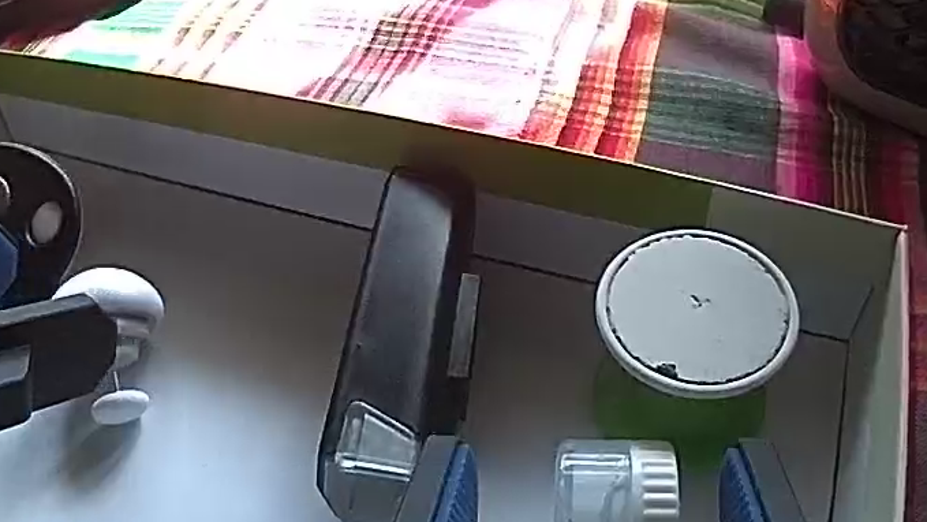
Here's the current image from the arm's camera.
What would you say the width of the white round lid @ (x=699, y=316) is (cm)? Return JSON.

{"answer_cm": 3.4}

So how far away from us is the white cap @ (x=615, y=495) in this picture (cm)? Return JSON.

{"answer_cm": 12.1}

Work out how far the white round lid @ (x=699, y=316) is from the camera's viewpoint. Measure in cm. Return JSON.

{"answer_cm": 13.6}

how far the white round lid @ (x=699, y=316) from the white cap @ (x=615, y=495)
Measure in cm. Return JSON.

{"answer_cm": 3.3}

